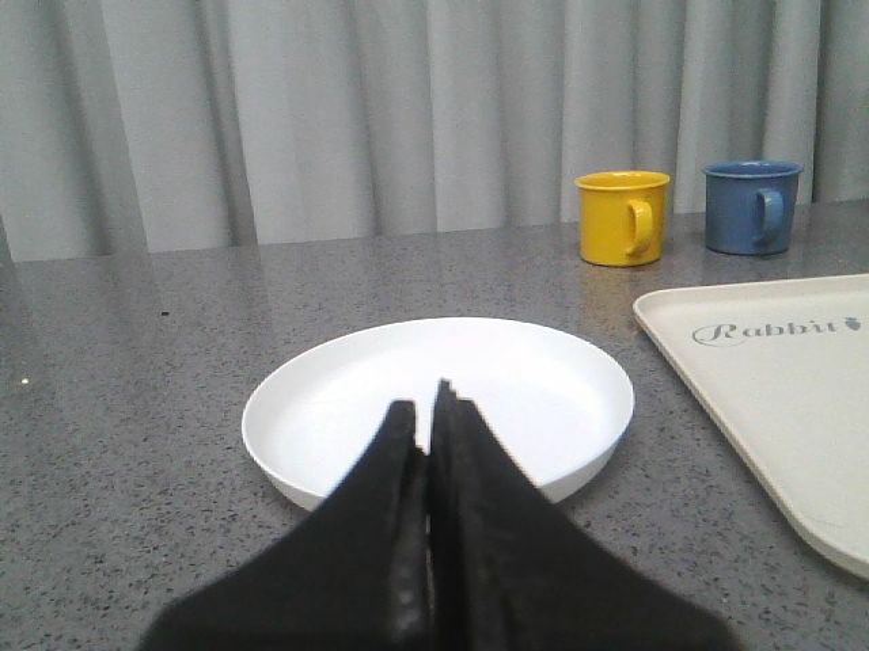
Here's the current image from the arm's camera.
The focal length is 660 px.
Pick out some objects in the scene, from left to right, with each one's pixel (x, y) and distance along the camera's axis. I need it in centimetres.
gray curtain: [126, 125]; 67.1 cm
white bowl: [560, 404]; 33.8 cm
yellow mug: [622, 213]; 53.0 cm
blue mug: [750, 204]; 53.4 cm
beige tray: [781, 368]; 35.5 cm

